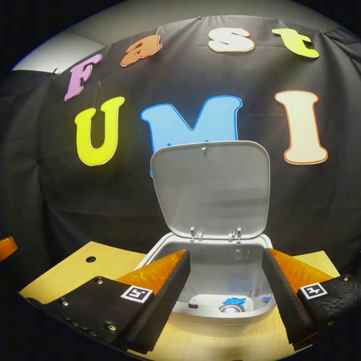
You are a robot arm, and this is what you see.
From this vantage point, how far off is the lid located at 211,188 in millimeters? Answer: 254
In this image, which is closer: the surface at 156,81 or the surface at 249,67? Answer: surface at 249,67
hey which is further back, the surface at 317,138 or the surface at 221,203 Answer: surface at 317,138
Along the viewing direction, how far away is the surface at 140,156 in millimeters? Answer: 557
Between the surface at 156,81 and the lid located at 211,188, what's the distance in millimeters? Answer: 511
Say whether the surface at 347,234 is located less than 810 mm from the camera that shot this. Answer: Yes.
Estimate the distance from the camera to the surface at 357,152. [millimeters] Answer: 297
